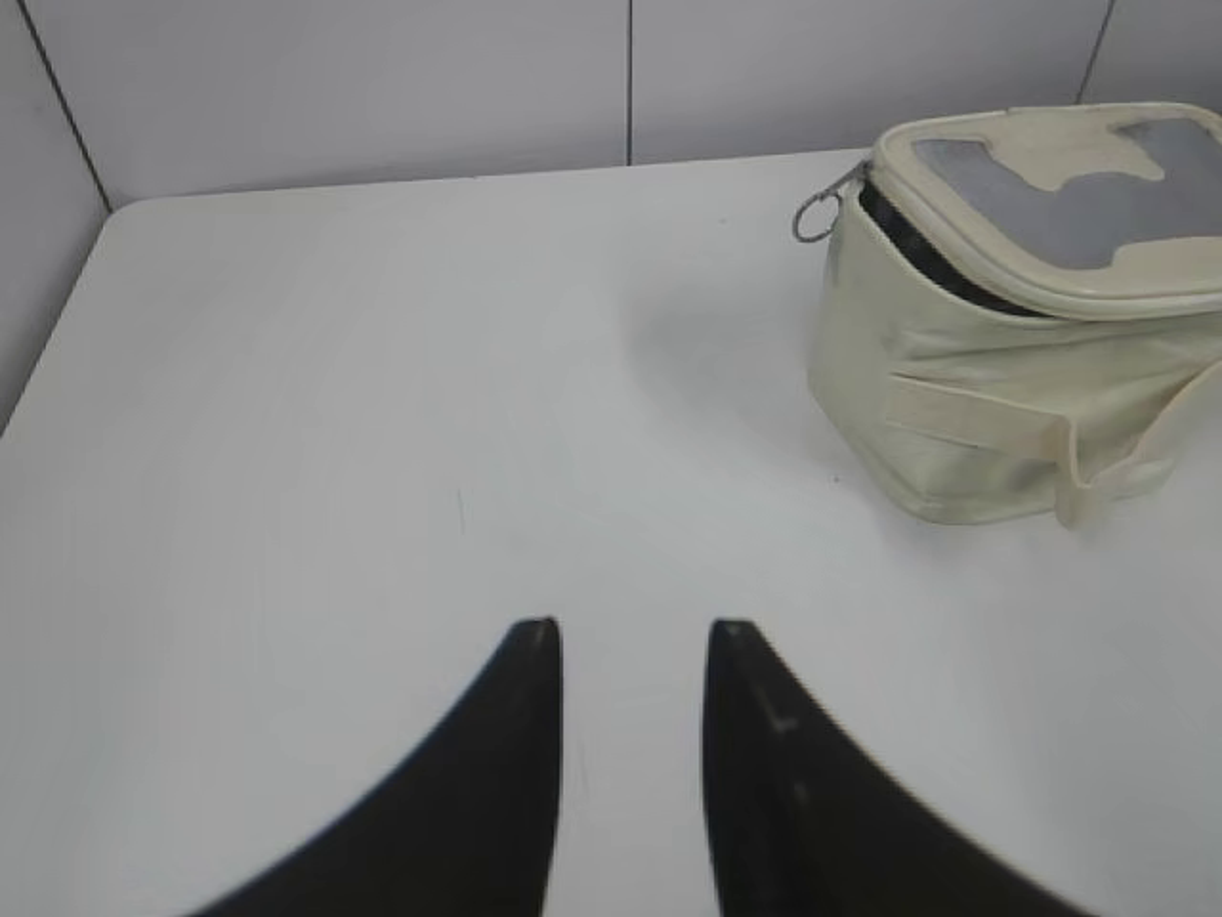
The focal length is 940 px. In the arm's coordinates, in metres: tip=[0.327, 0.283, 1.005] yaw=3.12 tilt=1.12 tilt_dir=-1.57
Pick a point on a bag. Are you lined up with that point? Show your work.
Bag: pixel (1012, 323)
Spot straight below the gripper: below the picture
Gap right in the picture ≈ 0.143 m
Gap up in the picture ≈ 0.219 m
Picture right, in the arm's axes = (cos(yaw), sin(yaw)) = (cos(3.12), sin(3.12)) = (-1.000, 0.022)
Picture up, in the arm's axes = (-sin(yaw), cos(yaw)) = (-0.022, -1.000)
Move = gap right * picture right + gap up * picture up = 0.143 * (-1.000, 0.022) + 0.219 * (-0.022, -1.000) = (-0.148, -0.216) m
Target = tip + move = (0.327, 0.283) + (-0.148, -0.216) = (0.179, 0.067) m
Distance to move = sqrt((-0.148)^2 + (-0.216)^2) = 0.262 m
Lined up (within 0.02 m)? 0.262 >= 0.02, so no
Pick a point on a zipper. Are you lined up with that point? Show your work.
Zipper: pixel (957, 266)
Spot straight below the gripper: below the picture
Gap right in the picture ≈ 0.127 m
Gap up in the picture ≈ 0.245 m
Picture right, in the arm's axes = (cos(yaw), sin(yaw)) = (cos(3.12), sin(3.12)) = (-1.000, 0.022)
Picture up, in the arm's axes = (-sin(yaw), cos(yaw)) = (-0.022, -1.000)
Move = gap right * picture right + gap up * picture up = 0.127 * (-1.000, 0.022) + 0.245 * (-0.022, -1.000) = (-0.132, -0.242) m
Target = tip + move = (0.327, 0.283) + (-0.132, -0.242) = (0.195, 0.041) m
Distance to move = sqrt((-0.132)^2 + (-0.242)^2) = 0.276 m
Lined up (within 0.02 m)? 0.276 >= 0.02, so no
